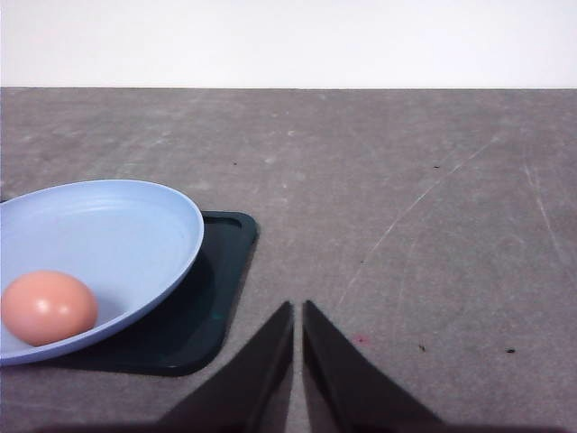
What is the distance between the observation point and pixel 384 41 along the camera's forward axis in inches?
25.45

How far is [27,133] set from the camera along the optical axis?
0.551 meters

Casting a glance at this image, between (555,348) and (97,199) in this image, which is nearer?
(555,348)

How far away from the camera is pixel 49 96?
0.686 metres

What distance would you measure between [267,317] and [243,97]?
18.60 inches

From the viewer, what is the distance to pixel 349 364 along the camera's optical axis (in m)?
0.084

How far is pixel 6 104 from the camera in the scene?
0.657 meters

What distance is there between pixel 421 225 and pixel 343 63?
404 millimetres

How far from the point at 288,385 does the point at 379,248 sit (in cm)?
24.6

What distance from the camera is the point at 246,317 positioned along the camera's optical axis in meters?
0.275

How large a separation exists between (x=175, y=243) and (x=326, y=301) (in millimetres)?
129

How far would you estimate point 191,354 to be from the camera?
0.244 m

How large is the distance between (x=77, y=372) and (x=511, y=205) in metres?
0.374

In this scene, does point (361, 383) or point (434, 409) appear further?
point (434, 409)

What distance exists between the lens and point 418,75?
671 millimetres

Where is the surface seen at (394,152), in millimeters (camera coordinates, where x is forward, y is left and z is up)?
(485, -117, 76)

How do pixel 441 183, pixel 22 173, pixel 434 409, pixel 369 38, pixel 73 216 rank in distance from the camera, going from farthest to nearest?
pixel 369 38 > pixel 22 173 > pixel 441 183 > pixel 73 216 > pixel 434 409

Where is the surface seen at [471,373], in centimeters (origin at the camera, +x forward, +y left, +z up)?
(23.7, -10.1, -9.1)

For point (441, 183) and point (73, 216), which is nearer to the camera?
point (73, 216)

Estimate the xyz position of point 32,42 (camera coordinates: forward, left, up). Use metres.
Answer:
(0.692, 0.447, 0.293)

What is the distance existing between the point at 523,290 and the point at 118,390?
0.892 feet

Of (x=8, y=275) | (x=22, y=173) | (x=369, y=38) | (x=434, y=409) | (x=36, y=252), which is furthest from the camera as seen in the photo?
(x=369, y=38)

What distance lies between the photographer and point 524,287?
294 millimetres
